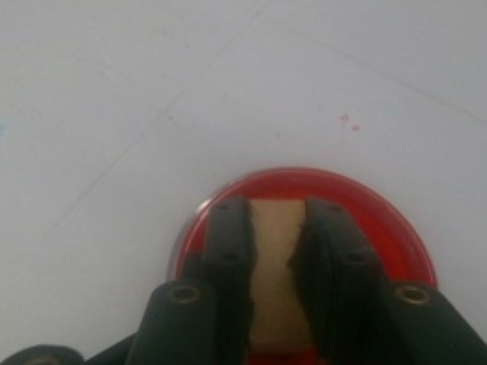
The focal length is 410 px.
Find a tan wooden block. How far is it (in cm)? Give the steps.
Location: (276, 277)
Edge pixels: (277, 200), (283, 353)
Size in the image = sqrt((283 - 277)^2 + (353 - 200)^2) = 153 px
True size: about 3.5 cm
Depth = focal length * true size / size in the image = 410 * 3.5 / 153 = 9.4 cm
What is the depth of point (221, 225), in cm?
8.8
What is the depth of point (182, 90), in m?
0.17
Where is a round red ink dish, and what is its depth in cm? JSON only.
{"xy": [396, 244], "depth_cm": 12.2}
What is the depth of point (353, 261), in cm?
7.5
